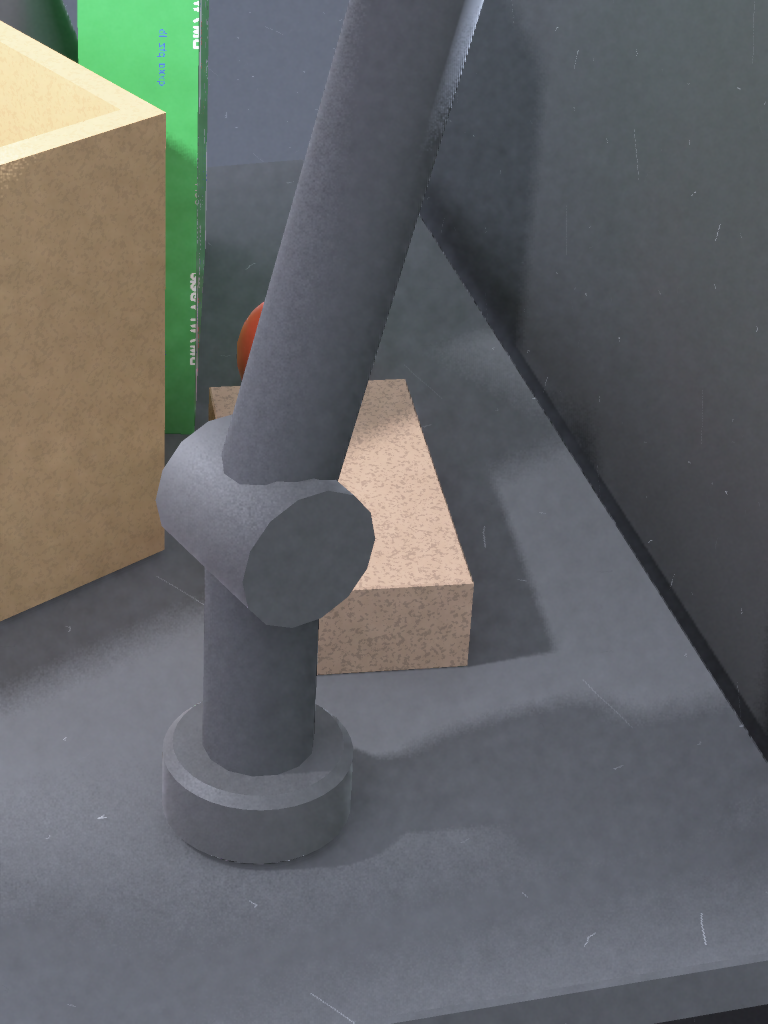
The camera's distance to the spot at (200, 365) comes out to 137cm.
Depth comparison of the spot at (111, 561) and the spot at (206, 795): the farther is the spot at (111, 561).
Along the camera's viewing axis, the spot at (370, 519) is 98cm out.
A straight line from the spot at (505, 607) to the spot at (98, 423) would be 20cm long.
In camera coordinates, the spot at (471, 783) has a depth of 110cm.
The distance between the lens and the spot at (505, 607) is 120cm.
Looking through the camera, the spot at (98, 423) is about 116cm away.
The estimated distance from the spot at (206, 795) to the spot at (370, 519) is 13cm.
